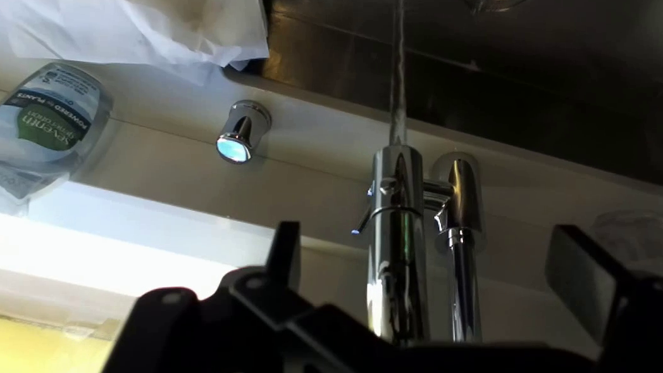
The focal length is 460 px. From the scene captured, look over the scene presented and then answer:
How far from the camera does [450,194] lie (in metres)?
0.490

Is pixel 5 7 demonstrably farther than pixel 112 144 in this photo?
No

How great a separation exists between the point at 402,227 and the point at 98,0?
33.6 cm

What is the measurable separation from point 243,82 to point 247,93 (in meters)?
0.012

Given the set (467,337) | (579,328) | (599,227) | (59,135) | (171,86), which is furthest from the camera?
(599,227)

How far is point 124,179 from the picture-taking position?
1.635 ft

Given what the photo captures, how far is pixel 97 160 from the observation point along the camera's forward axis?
0.504 m

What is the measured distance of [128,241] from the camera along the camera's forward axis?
0.551m

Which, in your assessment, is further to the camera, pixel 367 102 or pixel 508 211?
pixel 508 211

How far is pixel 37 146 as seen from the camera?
17.01 inches

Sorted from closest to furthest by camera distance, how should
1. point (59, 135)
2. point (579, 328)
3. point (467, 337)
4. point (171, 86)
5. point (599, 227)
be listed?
point (467, 337) < point (59, 135) < point (171, 86) < point (579, 328) < point (599, 227)

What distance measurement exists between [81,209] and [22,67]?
6.53 inches

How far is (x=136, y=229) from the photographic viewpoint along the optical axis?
1.744 ft

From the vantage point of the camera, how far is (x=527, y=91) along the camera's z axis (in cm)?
64.1

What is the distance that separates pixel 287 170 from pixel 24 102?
27.3cm

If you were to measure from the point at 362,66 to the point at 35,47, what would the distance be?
0.343 metres

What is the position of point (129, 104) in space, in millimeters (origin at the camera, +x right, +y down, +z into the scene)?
(-228, -93, 528)

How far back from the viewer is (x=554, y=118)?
607mm

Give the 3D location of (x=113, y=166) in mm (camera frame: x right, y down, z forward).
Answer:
(-235, -21, 505)

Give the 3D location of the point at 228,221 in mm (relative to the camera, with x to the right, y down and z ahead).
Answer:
(-111, 38, 501)

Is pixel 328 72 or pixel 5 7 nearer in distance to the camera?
pixel 5 7

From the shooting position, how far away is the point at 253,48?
0.414 meters

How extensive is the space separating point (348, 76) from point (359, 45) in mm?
81
